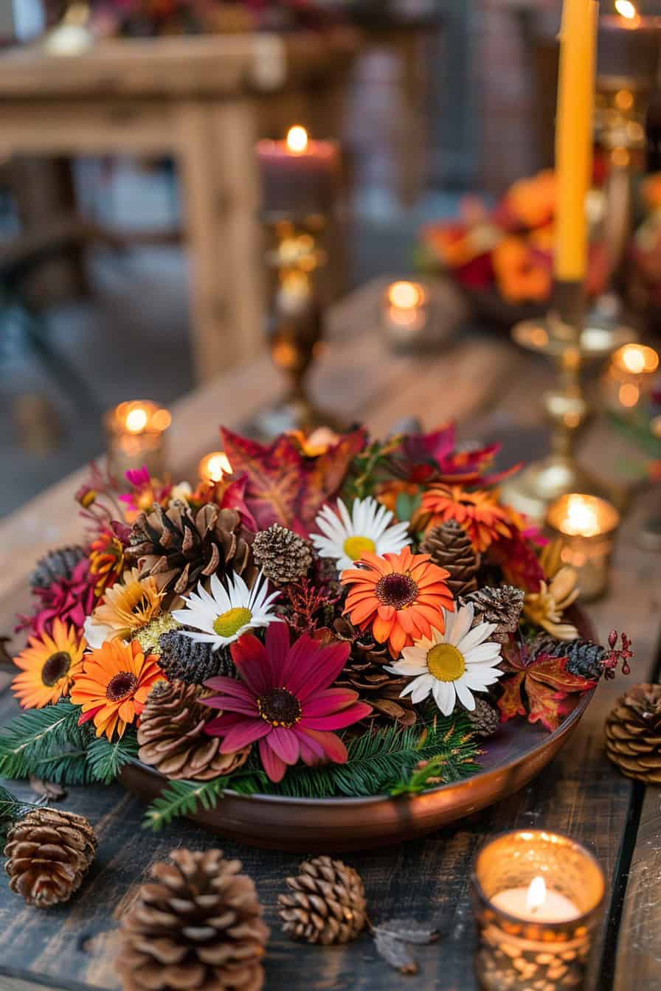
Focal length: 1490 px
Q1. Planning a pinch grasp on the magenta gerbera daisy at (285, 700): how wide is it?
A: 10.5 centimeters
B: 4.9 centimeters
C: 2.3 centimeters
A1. A: 10.5 centimeters

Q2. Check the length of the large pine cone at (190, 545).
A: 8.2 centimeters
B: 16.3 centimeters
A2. A: 8.2 centimeters

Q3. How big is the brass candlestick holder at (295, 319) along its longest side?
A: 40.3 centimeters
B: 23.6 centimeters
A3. B: 23.6 centimeters

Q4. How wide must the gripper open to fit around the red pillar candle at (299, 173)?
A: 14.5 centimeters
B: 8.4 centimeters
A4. B: 8.4 centimeters

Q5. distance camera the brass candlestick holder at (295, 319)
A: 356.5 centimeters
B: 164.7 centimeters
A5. B: 164.7 centimeters

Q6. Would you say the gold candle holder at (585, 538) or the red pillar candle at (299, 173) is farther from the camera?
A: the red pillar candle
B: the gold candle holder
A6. A: the red pillar candle

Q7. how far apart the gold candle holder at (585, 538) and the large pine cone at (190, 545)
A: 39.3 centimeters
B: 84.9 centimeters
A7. A: 39.3 centimeters

